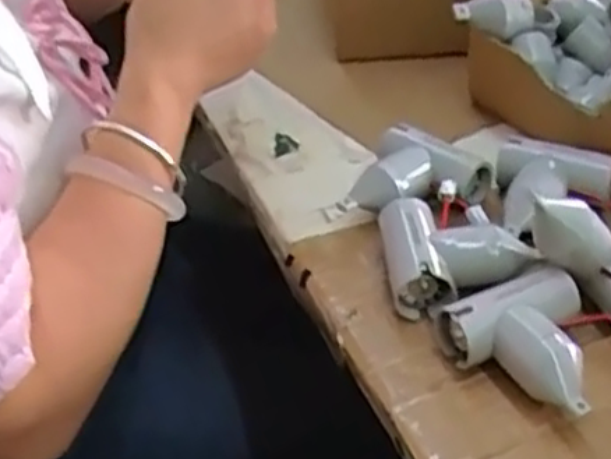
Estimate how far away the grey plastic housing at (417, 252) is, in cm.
52.9
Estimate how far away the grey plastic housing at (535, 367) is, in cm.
46.4
